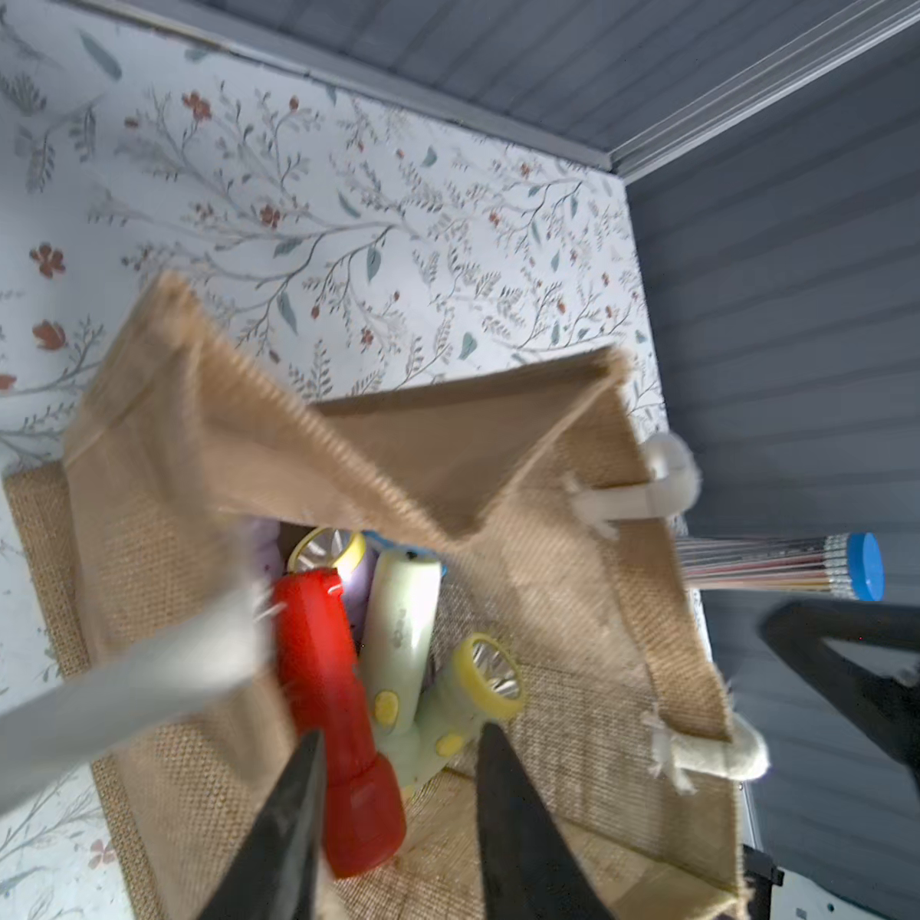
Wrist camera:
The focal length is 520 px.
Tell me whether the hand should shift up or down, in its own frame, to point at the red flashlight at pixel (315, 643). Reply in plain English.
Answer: Shift down.
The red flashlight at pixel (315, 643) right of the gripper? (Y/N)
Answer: N
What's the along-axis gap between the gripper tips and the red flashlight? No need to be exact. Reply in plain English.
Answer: Looks like 95 mm.
